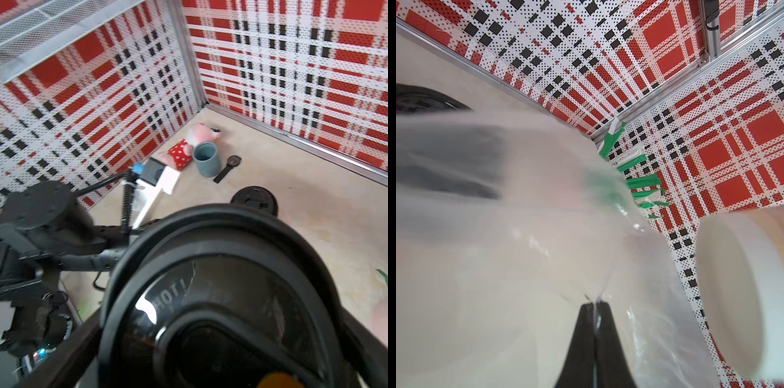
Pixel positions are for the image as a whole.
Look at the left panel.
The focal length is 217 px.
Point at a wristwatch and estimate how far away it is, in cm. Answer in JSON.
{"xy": [231, 166], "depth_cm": 67.7}
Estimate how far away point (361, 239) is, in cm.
48.7
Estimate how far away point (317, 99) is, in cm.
59.6
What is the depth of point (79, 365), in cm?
6.7
